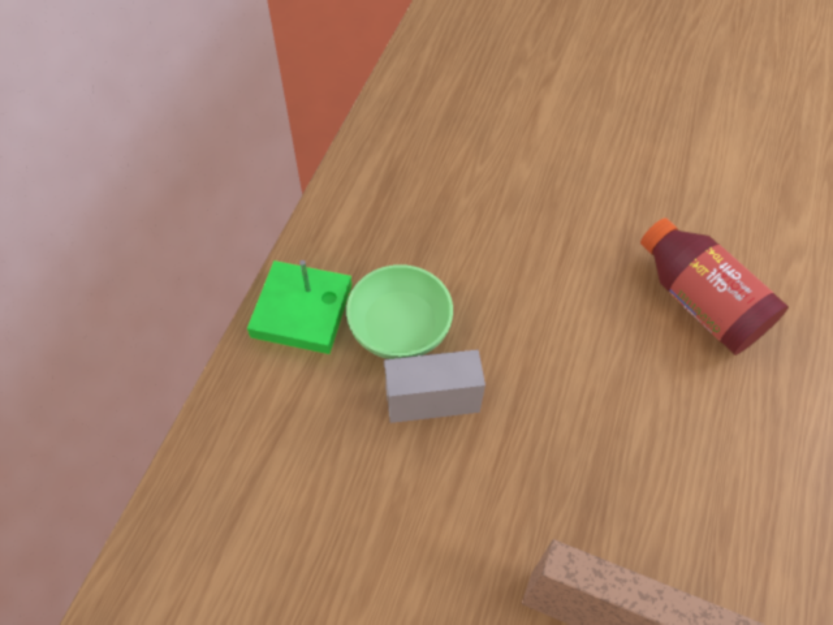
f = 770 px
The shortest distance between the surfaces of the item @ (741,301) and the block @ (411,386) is 0.17 meters.
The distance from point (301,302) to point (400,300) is 0.08 meters.
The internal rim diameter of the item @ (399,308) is 0.08 meters.
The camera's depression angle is 59°.
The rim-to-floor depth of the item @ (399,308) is 0.02 meters.
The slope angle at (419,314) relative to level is 0°.
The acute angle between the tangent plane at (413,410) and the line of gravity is 0°.
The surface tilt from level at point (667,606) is 0°.
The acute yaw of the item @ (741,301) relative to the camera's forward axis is 37°.
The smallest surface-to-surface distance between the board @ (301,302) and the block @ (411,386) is 0.05 meters.
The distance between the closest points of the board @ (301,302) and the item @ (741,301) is 0.24 meters.
